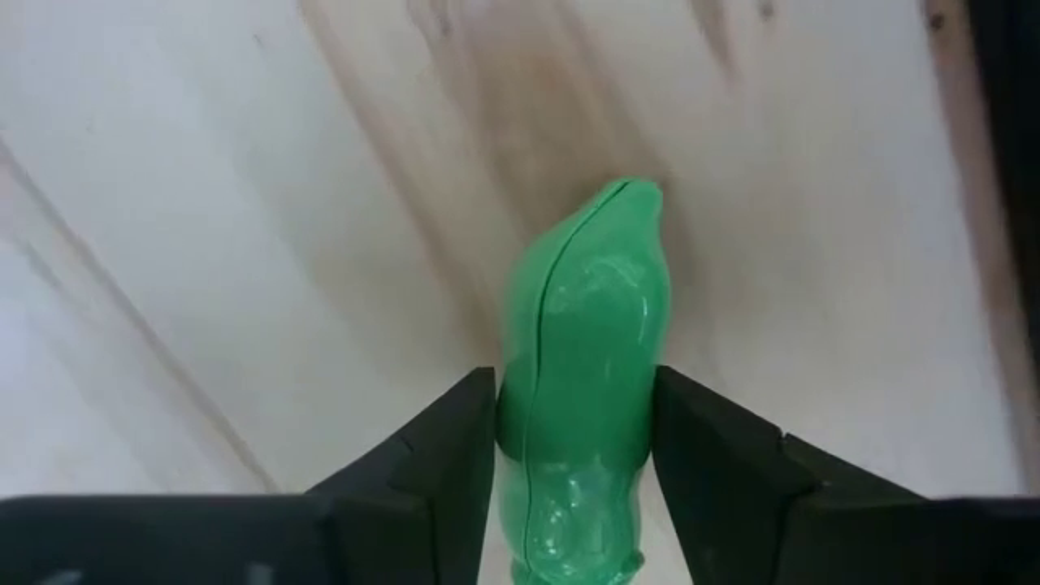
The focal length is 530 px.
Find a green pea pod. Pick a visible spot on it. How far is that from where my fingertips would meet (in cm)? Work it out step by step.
Where the fingertips would meet: pixel (572, 385), depth ~ 10.9 cm
Green pea pod: pixel (587, 307), depth ~ 8.8 cm
Forward = object depth - fingertip depth = 8.8 - 10.9 = -2.1 cm
Right of the fingertips ~ 0.0 cm
Down from the fingertips ~ -1.6 cm
Straight-line distance = sqrt(forward**2 + right**2 + down**2) = sqrt((-2.1)**2 + 0.0**2 + (-1.6)**2) = 2.6 cm
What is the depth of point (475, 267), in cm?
11.1
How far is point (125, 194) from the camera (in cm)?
10.2
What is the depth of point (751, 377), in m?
0.123
